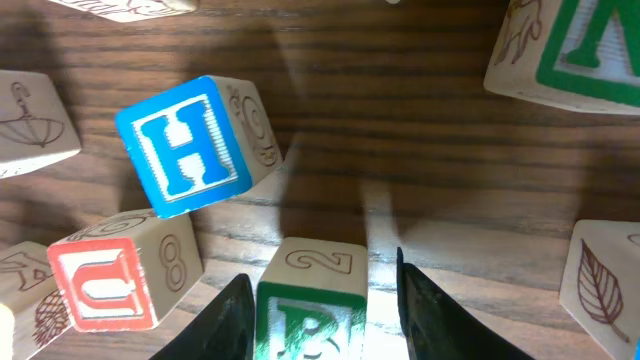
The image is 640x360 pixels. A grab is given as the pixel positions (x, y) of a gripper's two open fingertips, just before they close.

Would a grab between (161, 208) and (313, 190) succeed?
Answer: No

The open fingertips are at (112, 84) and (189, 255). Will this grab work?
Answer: No

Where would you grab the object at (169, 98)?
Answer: [[121, 94], [322, 194]]

